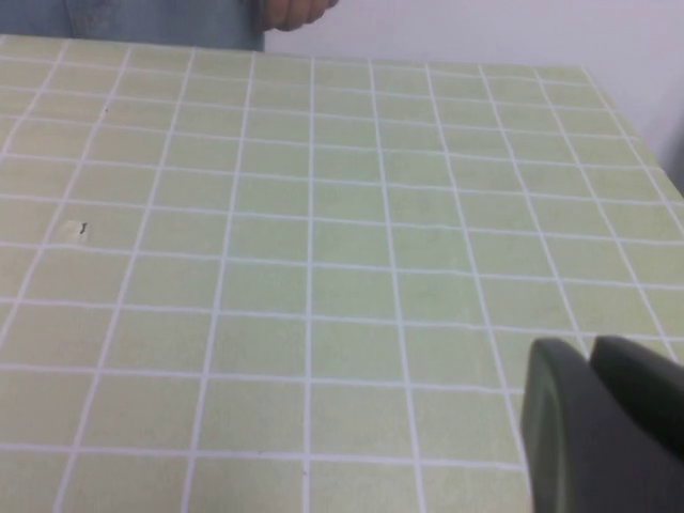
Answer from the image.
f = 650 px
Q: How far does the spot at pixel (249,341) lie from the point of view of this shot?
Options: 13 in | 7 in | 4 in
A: 13 in
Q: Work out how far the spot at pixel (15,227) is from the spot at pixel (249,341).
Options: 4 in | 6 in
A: 6 in
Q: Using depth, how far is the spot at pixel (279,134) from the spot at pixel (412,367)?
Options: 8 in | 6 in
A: 8 in
